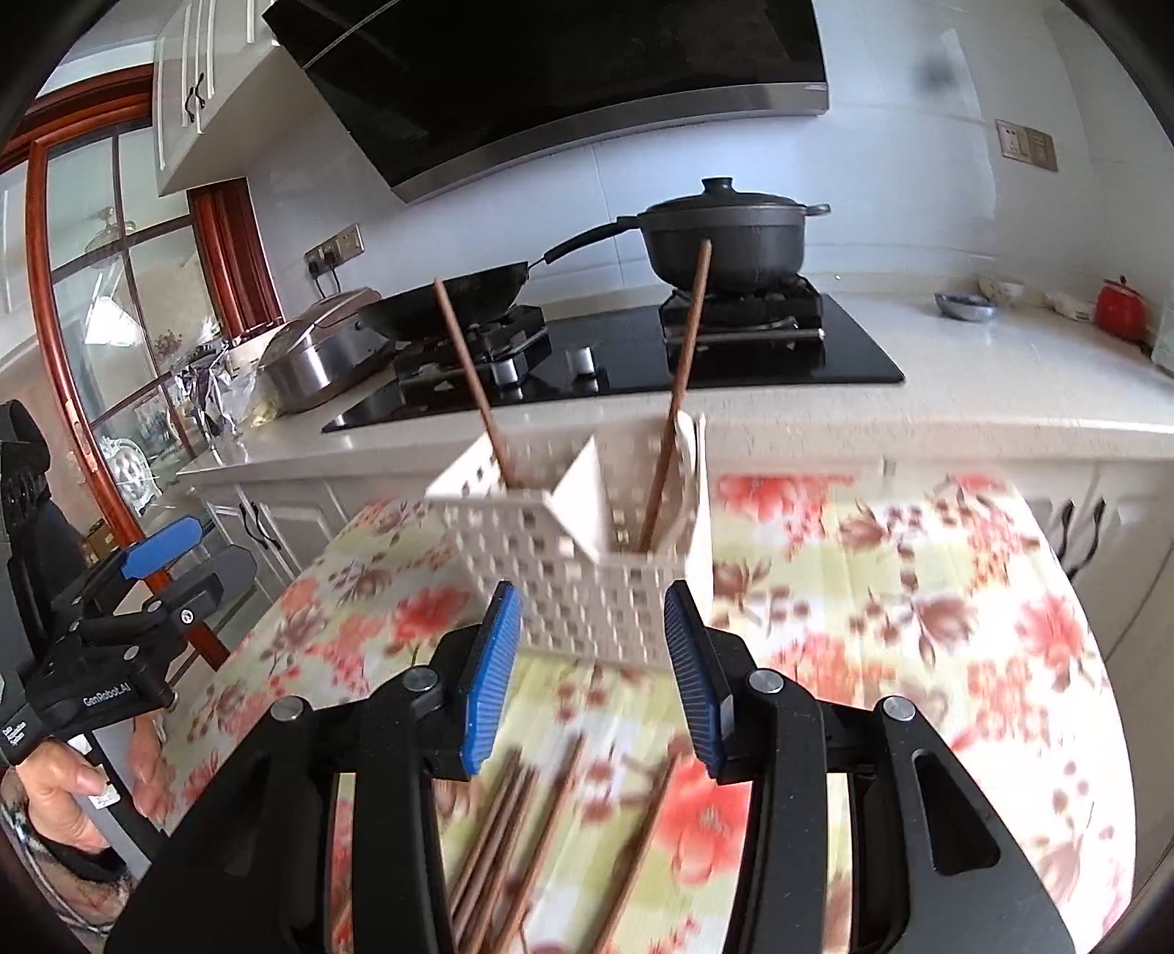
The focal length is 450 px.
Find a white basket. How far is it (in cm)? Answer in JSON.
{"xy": [560, 538], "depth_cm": 23.3}
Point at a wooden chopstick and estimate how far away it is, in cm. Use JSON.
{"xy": [548, 829], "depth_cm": 19.8}
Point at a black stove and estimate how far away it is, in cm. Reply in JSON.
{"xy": [789, 336], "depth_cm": 50.1}
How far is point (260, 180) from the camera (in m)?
0.940
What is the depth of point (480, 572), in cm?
27.8
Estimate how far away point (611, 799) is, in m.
0.212
